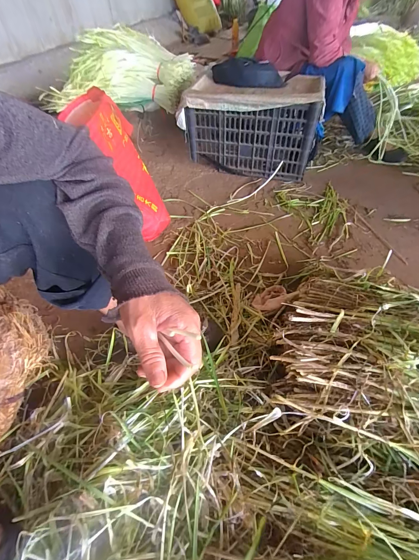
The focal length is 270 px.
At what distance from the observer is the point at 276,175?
1.117 meters

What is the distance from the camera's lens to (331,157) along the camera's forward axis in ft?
4.192

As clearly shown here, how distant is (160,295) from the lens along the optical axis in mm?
241

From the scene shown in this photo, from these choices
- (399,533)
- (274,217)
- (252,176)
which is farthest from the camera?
(252,176)

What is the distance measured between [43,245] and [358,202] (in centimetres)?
108.7

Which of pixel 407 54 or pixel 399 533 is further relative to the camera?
pixel 407 54

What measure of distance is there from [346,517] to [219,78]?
1.342 m

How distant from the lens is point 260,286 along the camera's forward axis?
2.500 ft

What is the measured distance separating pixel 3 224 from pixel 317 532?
595 millimetres

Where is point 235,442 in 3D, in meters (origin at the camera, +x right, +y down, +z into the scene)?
(0.048, 0.294, 0.481)

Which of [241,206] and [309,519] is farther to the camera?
[241,206]

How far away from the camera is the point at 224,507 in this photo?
0.420m

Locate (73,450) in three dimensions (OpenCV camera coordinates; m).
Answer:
(-0.229, 0.288, 0.452)

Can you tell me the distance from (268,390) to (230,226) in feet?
1.886

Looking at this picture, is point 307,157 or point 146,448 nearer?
point 146,448

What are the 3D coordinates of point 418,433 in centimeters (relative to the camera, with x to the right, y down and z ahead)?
(31.5, 23.1, 39.8)

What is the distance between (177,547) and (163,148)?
1463mm

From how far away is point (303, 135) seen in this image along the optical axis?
101.4 cm

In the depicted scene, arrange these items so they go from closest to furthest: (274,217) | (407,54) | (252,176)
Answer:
1. (274,217)
2. (252,176)
3. (407,54)

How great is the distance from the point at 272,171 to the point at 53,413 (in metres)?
1.095

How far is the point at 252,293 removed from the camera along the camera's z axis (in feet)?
2.433

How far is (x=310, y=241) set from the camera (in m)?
0.891

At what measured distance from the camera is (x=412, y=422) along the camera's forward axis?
0.406 m
